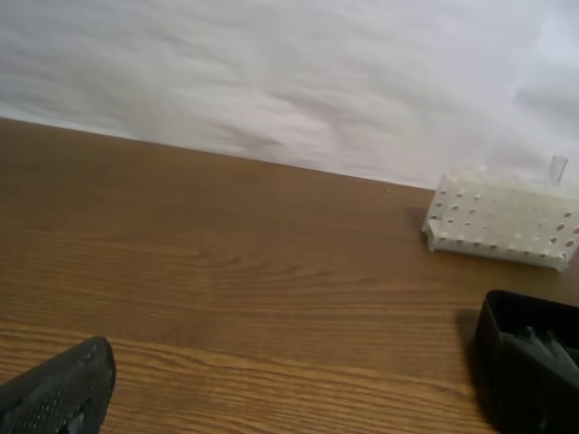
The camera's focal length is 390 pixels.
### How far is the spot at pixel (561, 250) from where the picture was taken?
Approximately 46.9 centimetres.

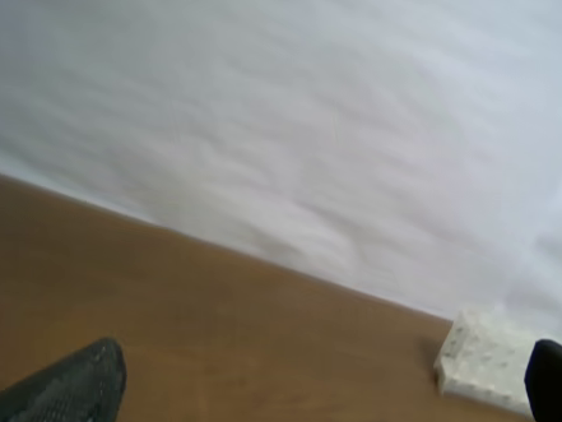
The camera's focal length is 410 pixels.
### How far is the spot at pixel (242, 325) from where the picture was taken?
Approximately 49.2 centimetres.

